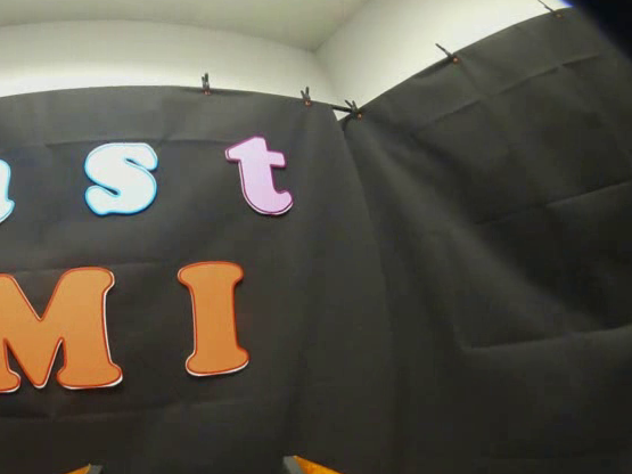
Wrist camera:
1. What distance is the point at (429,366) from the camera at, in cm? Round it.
About 100 centimetres.
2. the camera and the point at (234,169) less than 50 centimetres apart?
no
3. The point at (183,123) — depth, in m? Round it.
Maybe 1.11 metres.
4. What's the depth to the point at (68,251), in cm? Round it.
About 76 centimetres.
